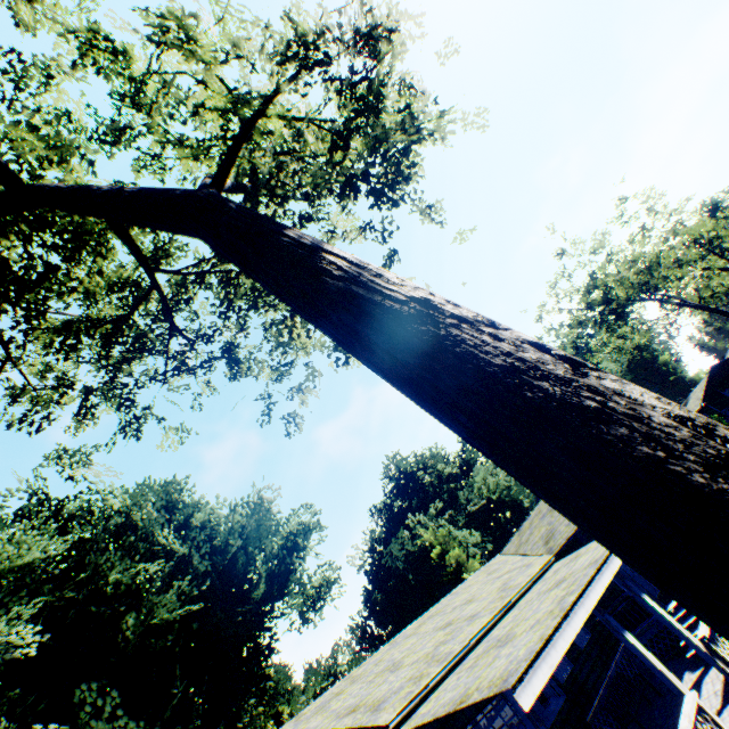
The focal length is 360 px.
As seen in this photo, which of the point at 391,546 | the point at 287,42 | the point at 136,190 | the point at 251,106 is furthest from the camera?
the point at 391,546

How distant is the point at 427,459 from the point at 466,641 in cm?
4421

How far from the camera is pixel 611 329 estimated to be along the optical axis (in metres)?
41.5

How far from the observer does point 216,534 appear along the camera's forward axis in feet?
118

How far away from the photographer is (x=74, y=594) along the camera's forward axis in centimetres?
2683

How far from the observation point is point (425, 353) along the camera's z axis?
1632 mm

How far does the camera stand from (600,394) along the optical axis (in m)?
1.23

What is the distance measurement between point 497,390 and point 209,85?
21.1 feet

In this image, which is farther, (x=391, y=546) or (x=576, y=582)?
(x=391, y=546)

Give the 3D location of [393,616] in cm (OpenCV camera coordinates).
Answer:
(366, 3178, 4591)

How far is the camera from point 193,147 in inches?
199

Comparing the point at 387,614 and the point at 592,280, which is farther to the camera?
the point at 387,614

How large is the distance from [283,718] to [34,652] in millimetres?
49707

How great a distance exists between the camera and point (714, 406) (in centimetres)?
5766

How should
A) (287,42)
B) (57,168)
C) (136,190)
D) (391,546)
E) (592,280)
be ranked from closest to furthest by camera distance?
(136,190)
(287,42)
(57,168)
(592,280)
(391,546)

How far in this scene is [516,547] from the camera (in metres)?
20.3

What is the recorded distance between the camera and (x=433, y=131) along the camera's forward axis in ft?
24.7

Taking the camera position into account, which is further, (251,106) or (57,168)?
(57,168)

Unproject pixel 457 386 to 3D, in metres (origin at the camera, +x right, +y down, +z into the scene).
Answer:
(0.38, 0.09, 1.51)

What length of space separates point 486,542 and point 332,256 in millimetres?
49278

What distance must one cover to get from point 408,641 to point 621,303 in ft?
126

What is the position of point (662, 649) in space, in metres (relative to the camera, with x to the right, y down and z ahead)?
(10.73, 10.27, 13.12)

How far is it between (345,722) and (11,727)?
2383 cm
